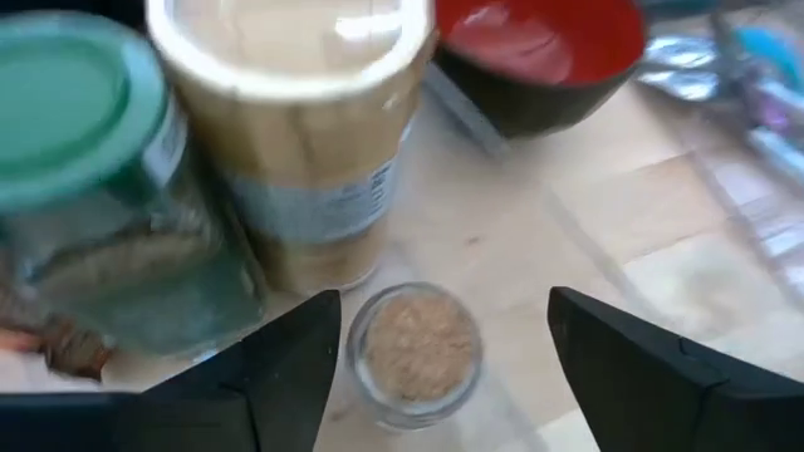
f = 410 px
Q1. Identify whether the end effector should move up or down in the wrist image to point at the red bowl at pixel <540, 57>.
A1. Up.

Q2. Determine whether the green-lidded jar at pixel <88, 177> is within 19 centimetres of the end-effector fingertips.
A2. Yes.

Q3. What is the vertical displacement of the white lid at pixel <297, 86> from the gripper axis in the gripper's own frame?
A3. Up: 5.5 centimetres.

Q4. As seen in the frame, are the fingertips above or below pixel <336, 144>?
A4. Below.

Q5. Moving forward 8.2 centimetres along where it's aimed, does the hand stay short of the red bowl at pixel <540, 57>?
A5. Yes.

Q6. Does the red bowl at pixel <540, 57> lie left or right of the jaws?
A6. Right.

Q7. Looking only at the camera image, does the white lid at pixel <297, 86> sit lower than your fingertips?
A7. No.

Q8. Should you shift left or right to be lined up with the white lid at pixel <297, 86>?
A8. Left.

